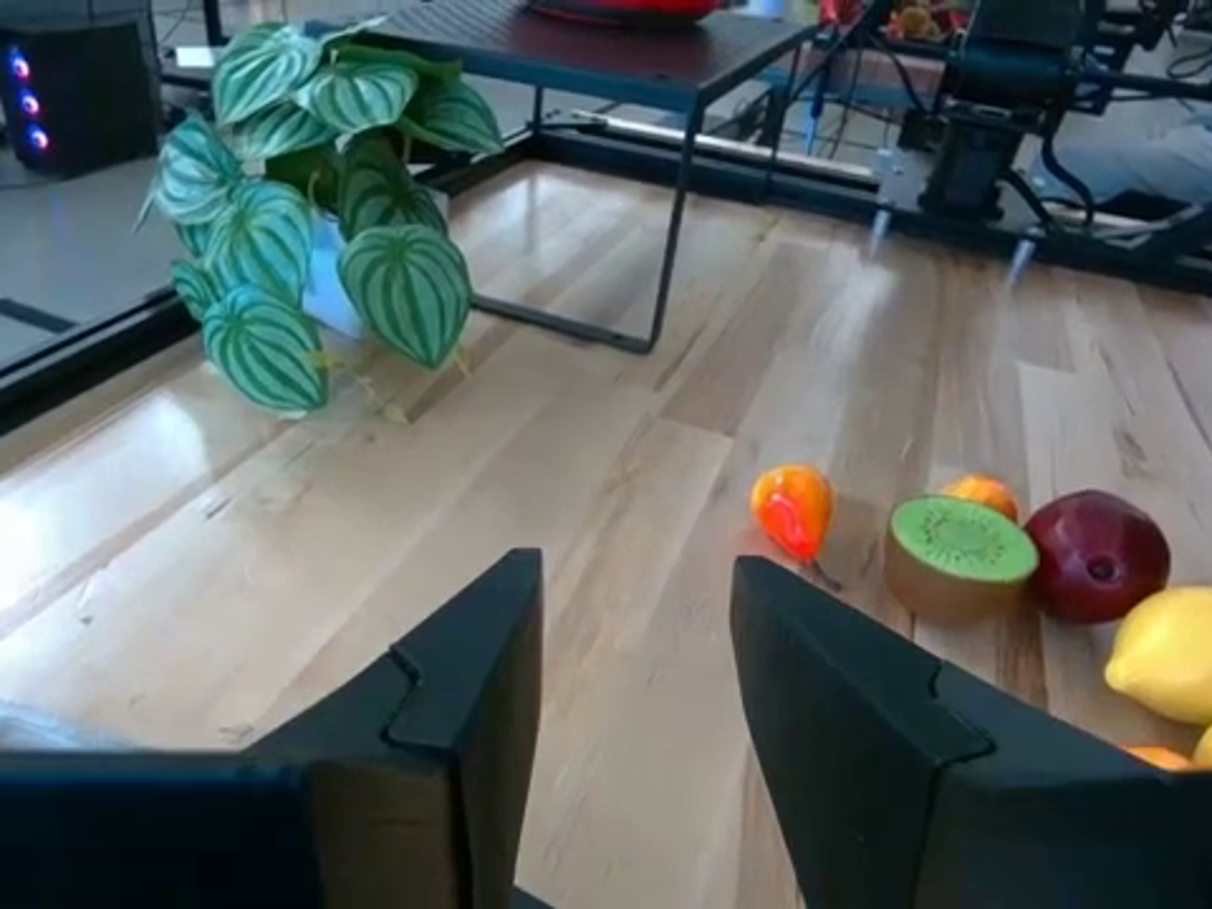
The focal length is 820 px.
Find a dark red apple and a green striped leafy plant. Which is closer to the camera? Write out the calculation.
Dark red apple: at (1102, 541), depth ≈ 28.4 cm
Green striped leafy plant: at (334, 104), depth ≈ 35.6 cm
Compare the depths: 28.4 < 35.6
Answer: dark red apple
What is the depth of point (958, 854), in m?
0.056
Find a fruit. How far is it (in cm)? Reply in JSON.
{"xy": [1203, 655], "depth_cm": 25.1}
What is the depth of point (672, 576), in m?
0.306
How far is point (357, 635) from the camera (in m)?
0.270
